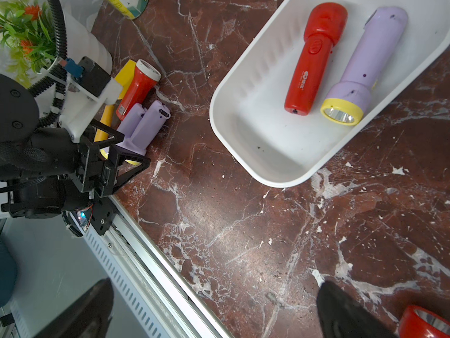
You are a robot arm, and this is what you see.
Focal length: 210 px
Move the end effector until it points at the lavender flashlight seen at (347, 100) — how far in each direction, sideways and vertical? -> Just 14.9 centimetres to the right and 4.9 centimetres up.
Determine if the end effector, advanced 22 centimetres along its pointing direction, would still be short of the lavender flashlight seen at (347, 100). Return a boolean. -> false
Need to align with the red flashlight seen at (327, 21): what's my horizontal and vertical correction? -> Jog 13.5 centimetres to the right and 12.6 centimetres up.
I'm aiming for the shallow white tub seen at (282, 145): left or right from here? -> Right, judging by the image.
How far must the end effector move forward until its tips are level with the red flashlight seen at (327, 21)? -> Something like 23.5 centimetres.
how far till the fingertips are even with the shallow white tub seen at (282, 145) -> Estimated 22.6 centimetres.
